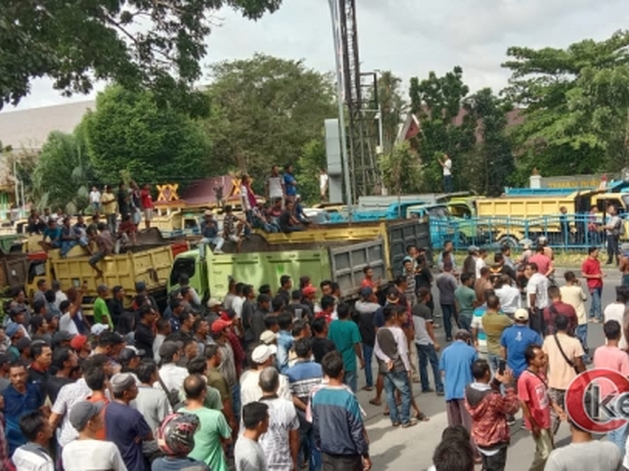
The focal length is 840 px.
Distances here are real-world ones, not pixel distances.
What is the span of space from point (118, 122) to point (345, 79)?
2338cm

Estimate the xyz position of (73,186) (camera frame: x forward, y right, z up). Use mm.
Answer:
(49582, -14052, 2885)

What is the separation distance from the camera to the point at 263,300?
10887 millimetres

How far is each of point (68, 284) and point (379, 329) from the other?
9.61m

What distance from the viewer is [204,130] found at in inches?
1967

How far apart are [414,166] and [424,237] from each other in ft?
67.8

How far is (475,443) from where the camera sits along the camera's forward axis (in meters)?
7.01

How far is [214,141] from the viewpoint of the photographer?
165 ft

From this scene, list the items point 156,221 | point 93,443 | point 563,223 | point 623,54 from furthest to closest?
point 623,54, point 156,221, point 563,223, point 93,443

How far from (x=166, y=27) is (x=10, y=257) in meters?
6.17

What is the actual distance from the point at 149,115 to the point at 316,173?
9.81 m

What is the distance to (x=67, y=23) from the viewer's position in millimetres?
15027

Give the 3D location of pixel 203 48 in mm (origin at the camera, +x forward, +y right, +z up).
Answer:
(17045, -2237, 3764)

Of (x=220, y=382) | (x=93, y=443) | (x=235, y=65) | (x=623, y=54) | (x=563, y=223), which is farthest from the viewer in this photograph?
(x=235, y=65)

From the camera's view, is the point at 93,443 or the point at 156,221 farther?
the point at 156,221

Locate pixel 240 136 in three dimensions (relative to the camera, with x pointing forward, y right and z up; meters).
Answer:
(50.59, -4.43, 5.92)

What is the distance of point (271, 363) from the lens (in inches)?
288

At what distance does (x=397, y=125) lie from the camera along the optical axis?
166 ft

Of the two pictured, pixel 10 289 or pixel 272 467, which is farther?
pixel 10 289

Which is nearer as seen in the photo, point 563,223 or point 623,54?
point 563,223

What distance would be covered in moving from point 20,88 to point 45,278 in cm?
559

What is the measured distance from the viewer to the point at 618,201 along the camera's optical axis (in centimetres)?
2193

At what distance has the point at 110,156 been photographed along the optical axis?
4745 cm
